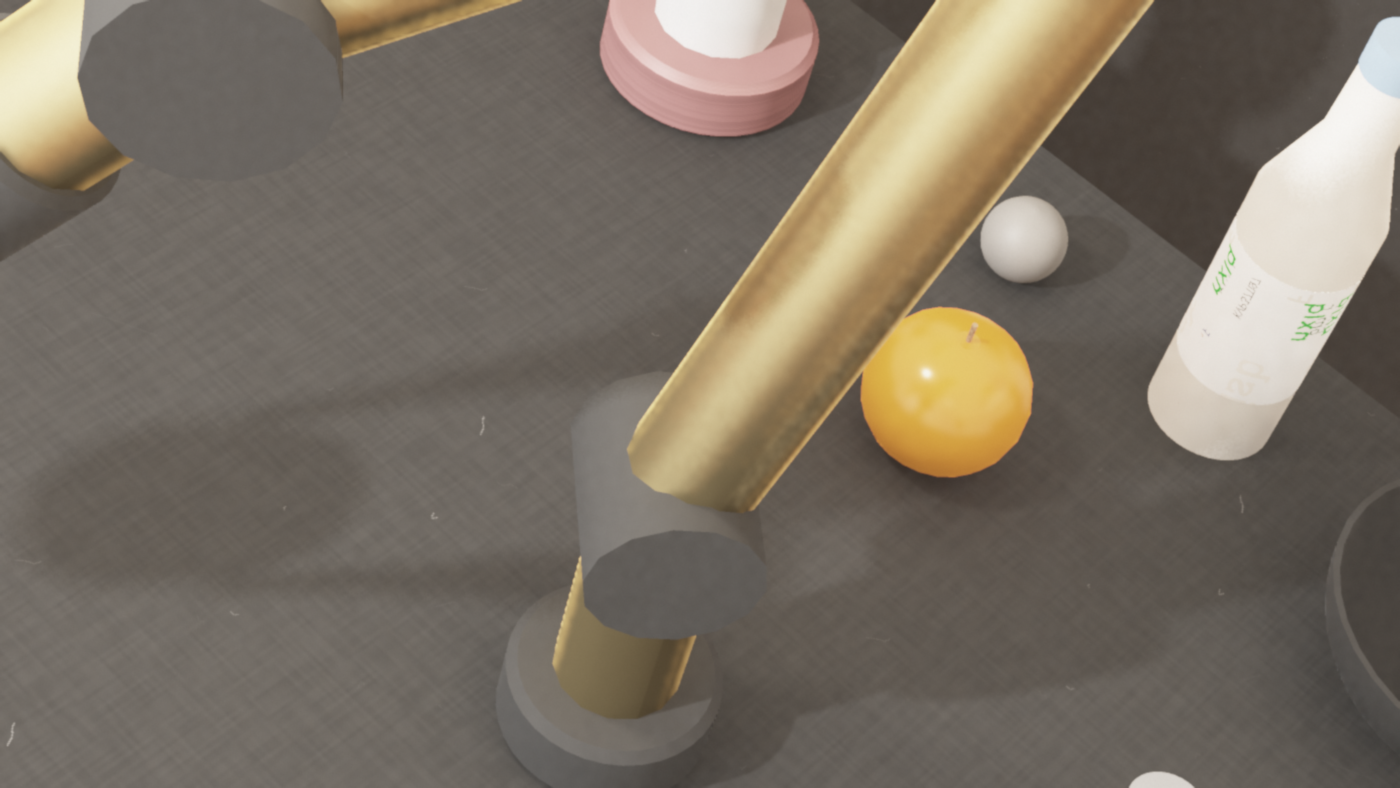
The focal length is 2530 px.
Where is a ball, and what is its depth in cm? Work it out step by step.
Position in the image: (1024, 239)
Endpoints: (981, 239), (1067, 239)
Size in the image = 1067 - 981 = 86 px
Actual size: about 4.0 cm
Distance from the camera = focal length * actual size / size in the image = 2530 * 4.0 / 86 = 117.7 cm
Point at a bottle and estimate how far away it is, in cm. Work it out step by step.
Position in the image: (1285, 269)
Endpoints: (1242, 204), (1364, 274)
Size in the image = sqrt((1364 - 1242)^2 + (274 - 204)^2) = 141 px
Actual size: about 5.9 cm
Distance from the camera = focal length * actual size / size in the image = 2530 * 5.9 / 141 = 105.9 cm
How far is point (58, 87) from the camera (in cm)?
65.7
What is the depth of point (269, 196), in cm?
114.9
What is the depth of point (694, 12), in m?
1.20
